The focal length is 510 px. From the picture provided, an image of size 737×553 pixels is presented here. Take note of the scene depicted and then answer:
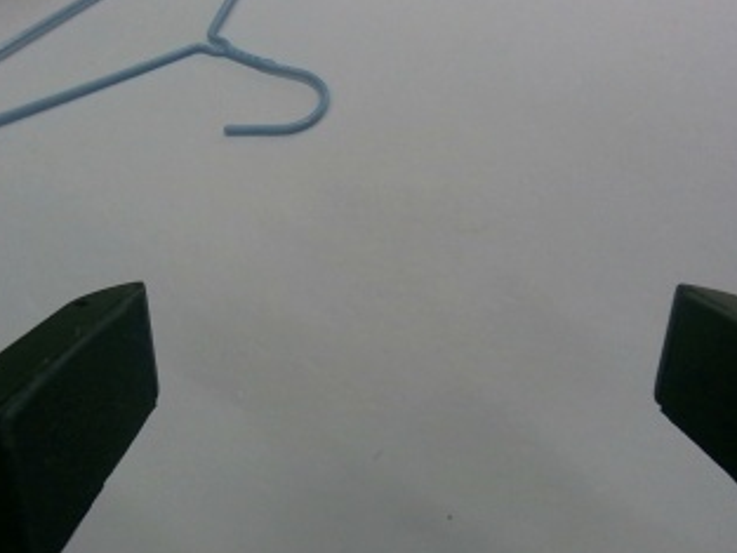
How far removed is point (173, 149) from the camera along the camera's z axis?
261mm

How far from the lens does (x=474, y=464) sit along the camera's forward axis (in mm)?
179

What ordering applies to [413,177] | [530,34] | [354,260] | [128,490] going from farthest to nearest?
[530,34]
[413,177]
[354,260]
[128,490]

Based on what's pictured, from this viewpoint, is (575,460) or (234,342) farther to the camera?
(234,342)

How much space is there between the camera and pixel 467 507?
0.172 m

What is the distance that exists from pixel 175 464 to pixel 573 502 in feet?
0.451

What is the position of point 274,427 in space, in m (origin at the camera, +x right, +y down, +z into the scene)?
(-0.034, 0.055, 0.186)

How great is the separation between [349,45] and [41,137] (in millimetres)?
179

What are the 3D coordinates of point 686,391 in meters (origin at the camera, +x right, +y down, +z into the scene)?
(0.054, 0.020, 0.088)

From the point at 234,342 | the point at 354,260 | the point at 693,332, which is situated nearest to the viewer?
the point at 693,332

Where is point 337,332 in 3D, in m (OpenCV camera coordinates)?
(-0.012, 0.023, 0.206)

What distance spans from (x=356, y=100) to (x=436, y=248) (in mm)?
105

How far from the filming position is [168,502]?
172 millimetres

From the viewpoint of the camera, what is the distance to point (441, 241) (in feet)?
0.750

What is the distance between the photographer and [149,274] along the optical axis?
22.0 centimetres

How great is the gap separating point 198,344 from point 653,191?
21.6 centimetres

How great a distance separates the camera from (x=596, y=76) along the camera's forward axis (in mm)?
287

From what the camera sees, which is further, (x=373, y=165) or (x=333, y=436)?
(x=373, y=165)

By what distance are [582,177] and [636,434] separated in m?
0.122

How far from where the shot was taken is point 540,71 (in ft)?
0.954

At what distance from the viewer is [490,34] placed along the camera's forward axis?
0.310 m

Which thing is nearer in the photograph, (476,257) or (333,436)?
(333,436)
